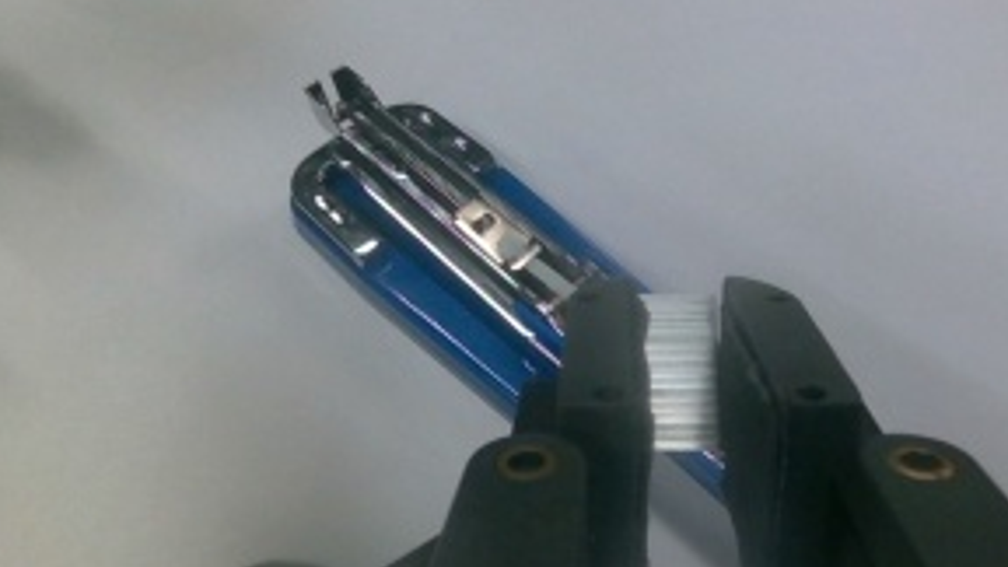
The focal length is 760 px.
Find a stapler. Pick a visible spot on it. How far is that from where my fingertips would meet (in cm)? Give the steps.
Where the fingertips would meet: pixel (668, 337), depth ≈ 11.2 cm
Stapler: pixel (407, 271), depth ≈ 21.6 cm
Forward = object depth − fingertip depth = 21.6 − 11.2 = 10.4 cm
Right of the fingertips ≈ -6.6 cm
Down from the fingertips ≈ -1.3 cm
Distance = √(forward² + right² + down²) = √(10.4² + (-6.6)² + (-1.3)²) = 12.4 cm
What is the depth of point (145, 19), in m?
0.314
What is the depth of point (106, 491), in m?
0.197
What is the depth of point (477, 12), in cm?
30.3
